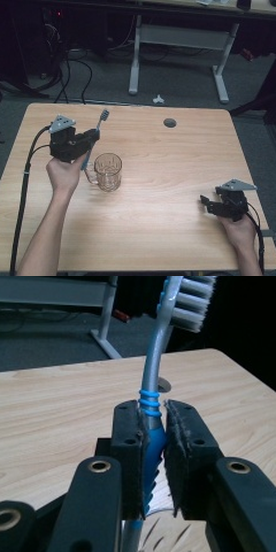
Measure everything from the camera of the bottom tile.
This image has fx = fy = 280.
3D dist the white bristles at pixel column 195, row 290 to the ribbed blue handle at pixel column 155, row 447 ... 5.5cm
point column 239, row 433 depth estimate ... 43.2cm
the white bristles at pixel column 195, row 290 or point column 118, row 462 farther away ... the white bristles at pixel column 195, row 290
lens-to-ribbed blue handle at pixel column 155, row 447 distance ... 9.6cm
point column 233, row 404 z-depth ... 49.0cm
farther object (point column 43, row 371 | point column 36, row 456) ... point column 43, row 371
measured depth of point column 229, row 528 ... 6.7cm
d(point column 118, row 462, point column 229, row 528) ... 3.2cm
